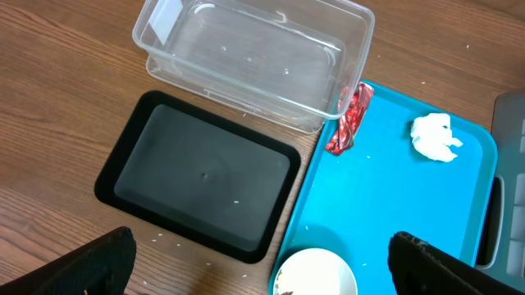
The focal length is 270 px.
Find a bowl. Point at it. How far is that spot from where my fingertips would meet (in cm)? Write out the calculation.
Where the fingertips would meet: pixel (260, 242), depth ≈ 9.5 cm
Bowl: pixel (314, 273), depth ≈ 40.4 cm
Ahead = object depth − fingertip depth = 40.4 − 9.5 = 30.9 cm
Right of the fingertips ≈ 7.9 cm
Down from the fingertips ≈ 15.6 cm
Straight-line distance = √(ahead² + right² + down²) = √(30.9² + 7.9² + 15.6²) = 35.5 cm
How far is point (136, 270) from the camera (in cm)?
39.9
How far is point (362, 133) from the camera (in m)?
0.463
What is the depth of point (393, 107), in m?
0.475
